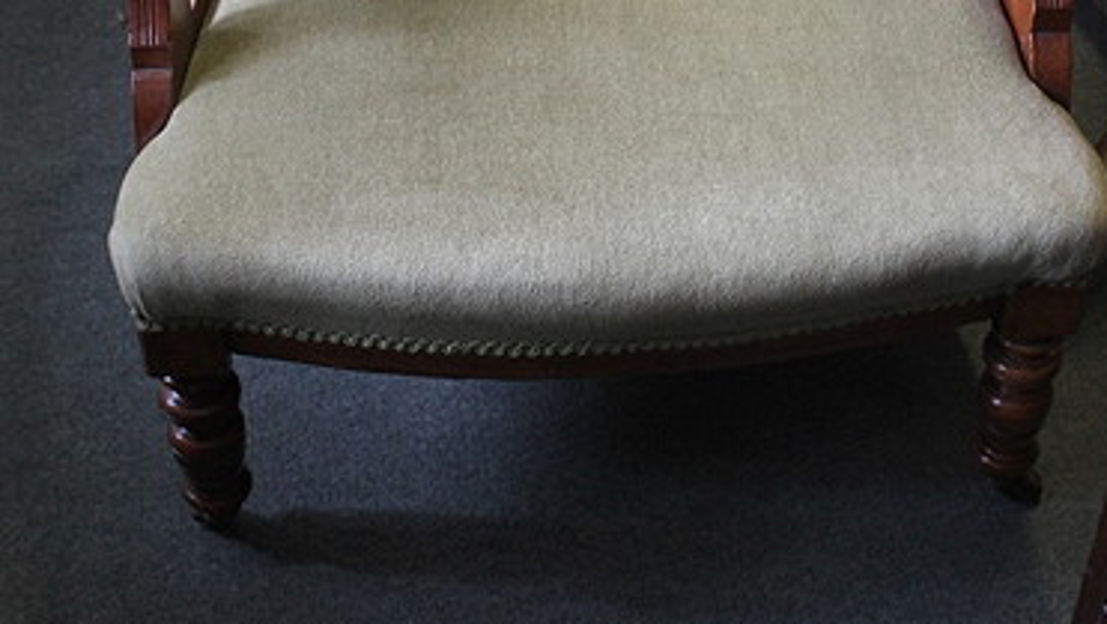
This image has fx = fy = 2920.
Query: Find the depth of the upholstered seat cushion. I need it in meters. Digits only.
Result: 1.78
